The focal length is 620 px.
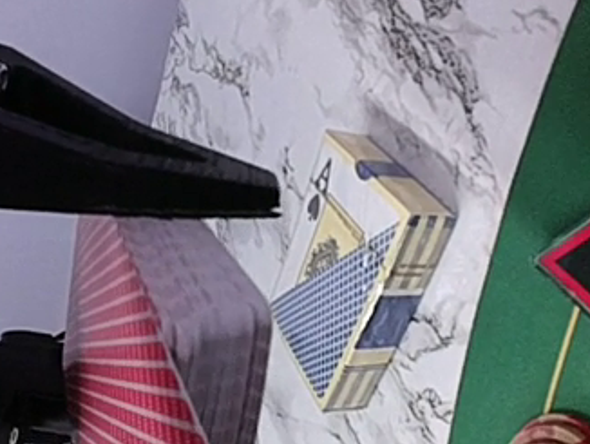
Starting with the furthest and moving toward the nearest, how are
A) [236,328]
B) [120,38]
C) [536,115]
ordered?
[120,38] → [536,115] → [236,328]

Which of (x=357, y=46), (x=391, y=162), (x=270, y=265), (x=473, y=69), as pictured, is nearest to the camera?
(x=473, y=69)

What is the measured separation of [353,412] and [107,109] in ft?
0.565

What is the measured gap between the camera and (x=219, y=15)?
0.409m

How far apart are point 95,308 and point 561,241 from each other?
0.115 meters

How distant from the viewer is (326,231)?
9.47 inches

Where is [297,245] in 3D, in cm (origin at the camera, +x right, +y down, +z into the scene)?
(0.1, 1.0, 26.0)

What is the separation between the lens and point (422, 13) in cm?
22.3

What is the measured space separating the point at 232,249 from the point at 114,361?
0.913 feet

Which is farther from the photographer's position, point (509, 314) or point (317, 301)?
point (317, 301)

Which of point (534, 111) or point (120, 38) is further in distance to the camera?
point (120, 38)

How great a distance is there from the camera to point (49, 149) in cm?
9.3

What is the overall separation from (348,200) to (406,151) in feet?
0.096

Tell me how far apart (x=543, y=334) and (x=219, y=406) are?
0.404ft

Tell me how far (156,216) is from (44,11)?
18.63 inches

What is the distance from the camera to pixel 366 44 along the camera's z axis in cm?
25.6

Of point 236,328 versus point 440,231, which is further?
point 440,231

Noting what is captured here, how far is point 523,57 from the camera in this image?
0.591ft

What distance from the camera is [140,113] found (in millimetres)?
588

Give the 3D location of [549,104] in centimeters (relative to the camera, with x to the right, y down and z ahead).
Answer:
(7.4, -3.3, 16.9)

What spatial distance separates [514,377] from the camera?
0.579 ft

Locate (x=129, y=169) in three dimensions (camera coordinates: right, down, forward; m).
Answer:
(-0.027, -0.009, 0.100)

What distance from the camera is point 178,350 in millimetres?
71
